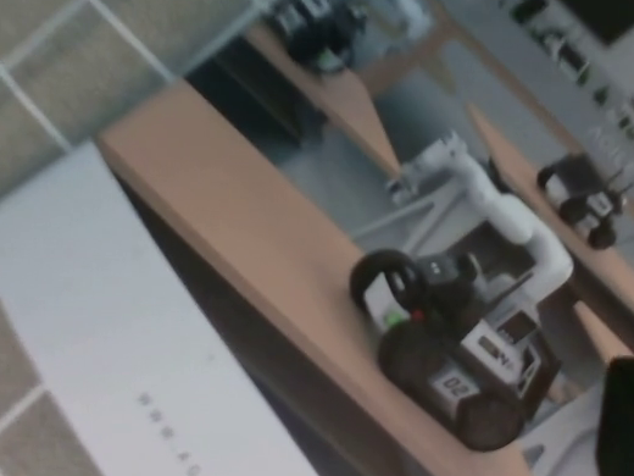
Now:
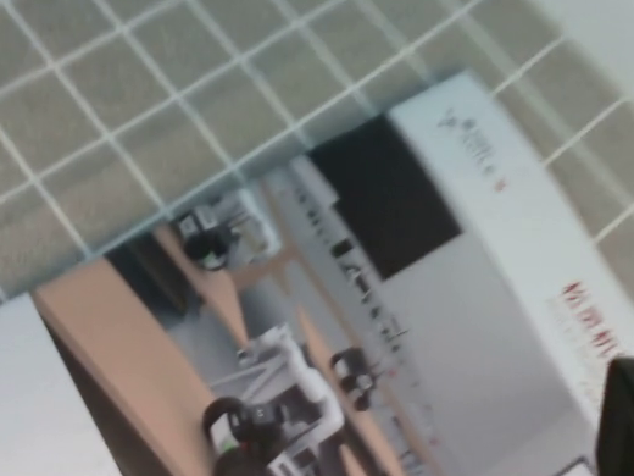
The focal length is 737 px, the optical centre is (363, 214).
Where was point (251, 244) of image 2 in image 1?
[385, 27]
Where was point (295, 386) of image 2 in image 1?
[485, 223]
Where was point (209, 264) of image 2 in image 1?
[326, 65]
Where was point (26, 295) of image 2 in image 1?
[89, 144]
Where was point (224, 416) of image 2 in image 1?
[382, 278]
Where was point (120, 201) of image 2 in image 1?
[199, 2]
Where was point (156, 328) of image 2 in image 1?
[266, 166]
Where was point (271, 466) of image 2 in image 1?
[466, 343]
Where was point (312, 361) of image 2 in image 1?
[507, 184]
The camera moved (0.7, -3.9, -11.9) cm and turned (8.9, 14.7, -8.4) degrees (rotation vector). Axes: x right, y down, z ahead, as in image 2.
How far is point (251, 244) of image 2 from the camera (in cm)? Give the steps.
Match in image 1: (385, 27)
Lens distortion: small
With the camera's turn undone = (385, 27) rotated by (-8.9, -14.7, 8.4) degrees = (214, 134)
Parallax in y = 134 - 244 = -110 px
Pixels from centre = 134 - 214 = -80 px
Depth = (focal length × move down - pixels from centre × move ahead) / parallax = (737 × (-3.9) - (-80) × (-11.9)) / (-110) = (-2874.3 - 952) / (-110) = -3826.3 / (-110) = 34.8 cm
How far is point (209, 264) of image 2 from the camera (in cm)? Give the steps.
Match in image 1: (326, 65)
Lens distortion: small
With the camera's turn undone = (326, 65) rotated by (-8.9, -14.7, 8.4) degrees = (147, 160)
Parallax in y = 160 - 264 = -104 px
Pixels from centre = 160 - 214 = -54 px
Depth = (focal length × move down - pixels from centre × move ahead) / parallax = (737 × (-3.9) - (-54) × (-11.9)) / (-104) = (-2874.3 - 642.6) / (-104) = -3516.9 / (-104) = 33.8 cm
